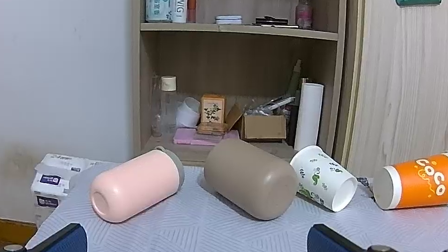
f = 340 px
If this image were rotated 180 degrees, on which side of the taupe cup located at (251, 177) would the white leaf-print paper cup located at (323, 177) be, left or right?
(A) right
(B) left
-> B
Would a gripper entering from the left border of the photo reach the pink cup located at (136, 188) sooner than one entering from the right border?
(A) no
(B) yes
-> B
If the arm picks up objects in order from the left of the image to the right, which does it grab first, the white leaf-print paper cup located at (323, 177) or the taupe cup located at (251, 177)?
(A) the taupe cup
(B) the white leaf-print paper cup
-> A
